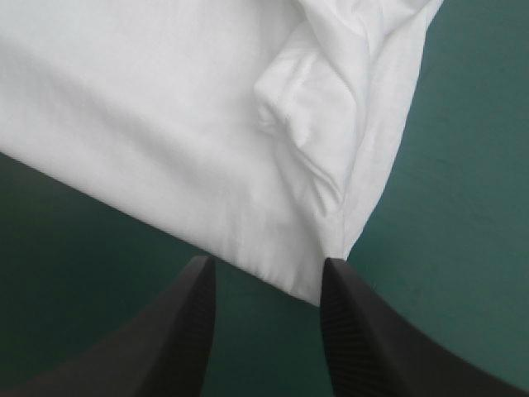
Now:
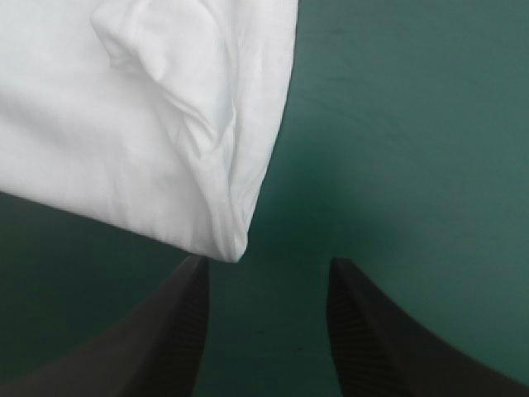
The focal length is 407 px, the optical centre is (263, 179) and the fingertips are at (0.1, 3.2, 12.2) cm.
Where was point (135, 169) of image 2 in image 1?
[255, 214]
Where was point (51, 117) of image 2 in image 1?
[190, 158]
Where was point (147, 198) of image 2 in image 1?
[258, 240]
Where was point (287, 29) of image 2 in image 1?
[401, 113]
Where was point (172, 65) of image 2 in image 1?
[315, 136]
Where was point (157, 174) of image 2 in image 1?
[271, 220]
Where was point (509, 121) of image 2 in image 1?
out of view
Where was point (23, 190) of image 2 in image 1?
[147, 216]
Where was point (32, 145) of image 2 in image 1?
[165, 179]
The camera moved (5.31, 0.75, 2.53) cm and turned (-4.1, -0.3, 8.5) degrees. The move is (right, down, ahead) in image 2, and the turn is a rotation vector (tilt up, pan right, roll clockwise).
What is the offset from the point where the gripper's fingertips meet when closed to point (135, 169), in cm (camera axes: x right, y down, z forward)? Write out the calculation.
In image 1: (255, 214)
Lens distortion: small
Corrected for the turn = (255, 214) rotated by (4.1, 0.3, -8.5) degrees = (260, 186)
Shift in x = 260 - 135 = 125 px
Pixels from centre = 260 - 263 = -3 px
Depth = (focal length · move right - pixels from centre · move ahead) / shift = (407 · 5.31 - (-3) · 2.53) / 125 = (2161.17 - (-7.59)) / 125 = 2168.76 / 125 = 17.4 cm
Right of the camera = (x - centre x) · depth / focal length = (135 - 263) · 17.4 / 407 = -5.5 cm
Down from the camera = (y - centre y) · depth / focal length = (169 - 179) · 17.4 / 407 = -0.4 cm
Offset = (right, down, depth) - fingertips = (-5.5, -0.4, 17.4) - (0.1, 3.2, 12.2) = (-5.6, -3.6, 5.2) cm
Would the fingertips close on that exact spot? no
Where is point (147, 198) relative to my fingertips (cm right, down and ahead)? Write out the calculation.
In image 1: (258, 240)
Lens distortion: small
Corrected for the turn = (258, 240) rotated by (4.1, 0.3, -8.5) degrees = (267, 211)
Shift in x = 267 - 147 = 120 px
Pixels from centre = 267 - 263 = 4 px
Depth = (focal length · move right - pixels from centre · move ahead) / shift = (407 · 5.31 - 4 · 2.53) / 120 = (2161.17 - 10.12) / 120 = 2151.05 / 120 = 17.9 cm
Right of the camera = (x - centre x) · depth / focal length = (147 - 263) · 17.9 / 407 = -5.1 cm
Down from the camera = (y - centre y) · depth / focal length = (198 - 179) · 17.9 / 407 = 0.8 cm
Offset = (right, down, depth) - fingertips = (-5.1, 0.8, 17.9) - (0.1, 3.2, 12.2) = (-5.2, -2.4, 5.7) cm
Would the fingertips close on that exact spot? no
